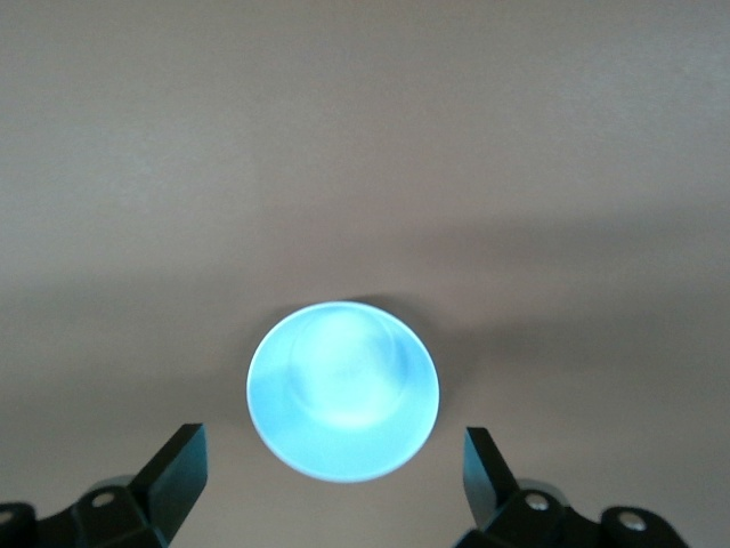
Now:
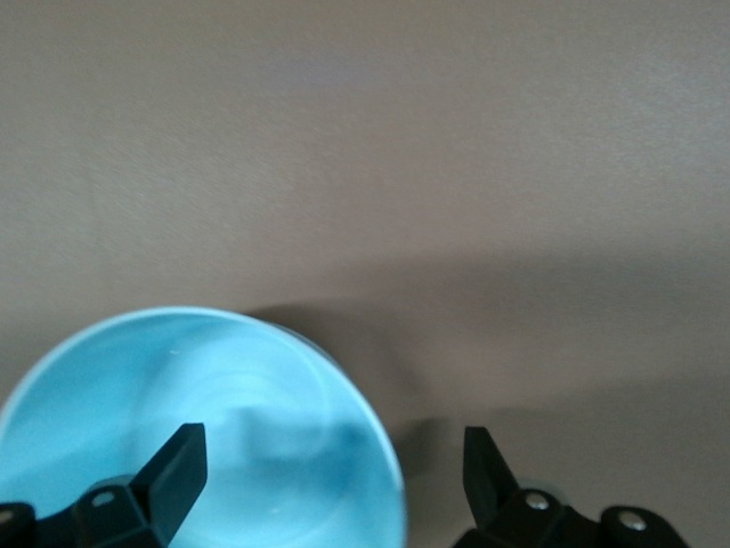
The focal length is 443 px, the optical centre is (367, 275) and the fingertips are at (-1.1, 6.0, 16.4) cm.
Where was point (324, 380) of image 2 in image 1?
[389, 328]
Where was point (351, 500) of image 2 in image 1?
[409, 387]
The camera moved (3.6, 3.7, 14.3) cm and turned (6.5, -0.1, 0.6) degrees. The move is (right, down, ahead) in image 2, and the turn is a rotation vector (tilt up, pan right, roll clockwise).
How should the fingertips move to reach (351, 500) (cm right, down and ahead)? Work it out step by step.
Match in image 1: (409, 387)
Lens distortion: small
Without the rotation = (409, 387) rotated by (-6.5, 0.1, -0.6) degrees = (413, 442)
Shift in x = 413 − 351 = 62 px
Pixels from centre = 413 − 367 = 46 px
Depth = (focal length × move right − pixels from centre × move ahead) / shift = (443 × 3.6 − 46 × 14.3) / 62 = (1594.8 − 657.8) / 62 = 937 / 62 = 15.1 cm
Right of the camera = (x − centre x) × depth / focal length = (351 − 367) × 15.1 / 443 = -0.5 cm
Down from the camera = (y − centre y) × depth / focal length = (500 − 275) × 15.1 / 443 = 7.7 cm
From the fingertips = (right, down, depth) − fingertips = (-0.5, 7.7, 15.1) − (-1.1, 6.0, 16.4) = (0.6, 1.7, -1.3) cm
Would the fingertips close on that exact spot? maybe
